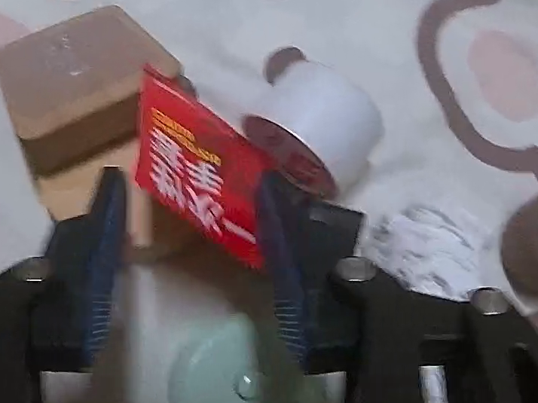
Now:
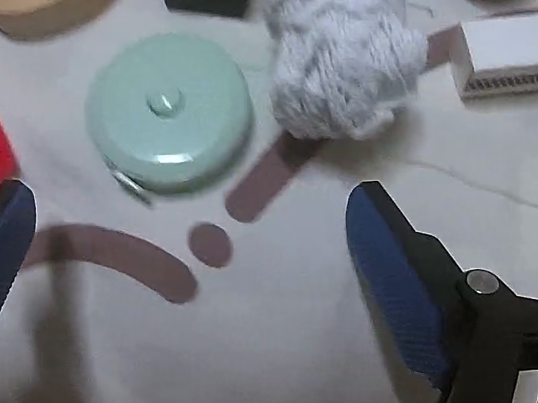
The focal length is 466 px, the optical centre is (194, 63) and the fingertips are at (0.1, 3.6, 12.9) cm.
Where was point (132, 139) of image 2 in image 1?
out of view
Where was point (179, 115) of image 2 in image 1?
[260, 399]
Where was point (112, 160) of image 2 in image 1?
out of view
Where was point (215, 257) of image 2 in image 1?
out of view
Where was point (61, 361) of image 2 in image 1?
out of view
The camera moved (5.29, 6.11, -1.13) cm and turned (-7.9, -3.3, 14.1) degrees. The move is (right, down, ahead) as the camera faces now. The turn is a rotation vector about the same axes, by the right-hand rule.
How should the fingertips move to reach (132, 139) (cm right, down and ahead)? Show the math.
Match in image 1: out of view, so can't triangulate
Estimated depth ≈ 13.2 cm
Right of the camera = (x − centre x) × depth / focal length = (132 − 194) × 13.2 / 466 = -1.8 cm
Down from the camera = (y − centre y) × depth / focal length = (139 − 63) × 13.2 / 466 = 2.2 cm
Offset = (right, down, depth) − fingertips = (-1.8, 2.2, 13.2) − (0.1, 3.6, 12.9) = (-1.9, -1.4, 0.3) cm
If I closed now, would that point be between the fingertips? maybe
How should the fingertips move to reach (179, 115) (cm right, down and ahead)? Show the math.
Match in image 1: (260, 399)
Lens distortion: too large to triangulate
Estimated depth ≈ 13.3 cm
Right of the camera = (x − centre x) × depth / focal length = (179 − 194) × 13.3 / 466 = -0.4 cm
Down from the camera = (y − centre y) × depth / focal length = (115 − 63) × 13.3 / 466 = 1.5 cm
Offset = (right, down, depth) − fingertips = (-0.4, 1.5, 13.3) − (0.1, 3.6, 12.9) = (-0.5, -2.1, 0.4) cm
If I closed now, would that point be between the fingertips? no
